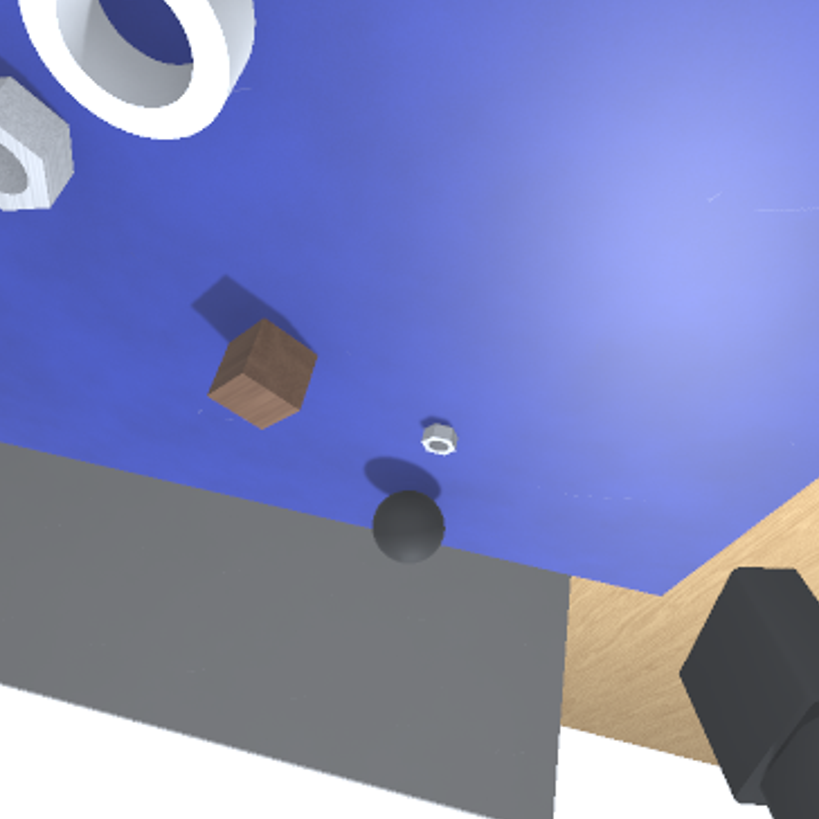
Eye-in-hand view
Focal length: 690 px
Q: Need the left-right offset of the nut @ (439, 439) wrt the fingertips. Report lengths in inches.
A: Right by 1.6 inches
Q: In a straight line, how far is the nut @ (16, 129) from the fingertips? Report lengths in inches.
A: 6.7 inches
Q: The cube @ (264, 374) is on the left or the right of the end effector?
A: Left
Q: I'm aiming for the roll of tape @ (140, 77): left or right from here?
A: Left
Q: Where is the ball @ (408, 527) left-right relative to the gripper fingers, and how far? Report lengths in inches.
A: Right by 1.2 inches
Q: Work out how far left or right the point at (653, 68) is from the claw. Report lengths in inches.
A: Right by 2.7 inches
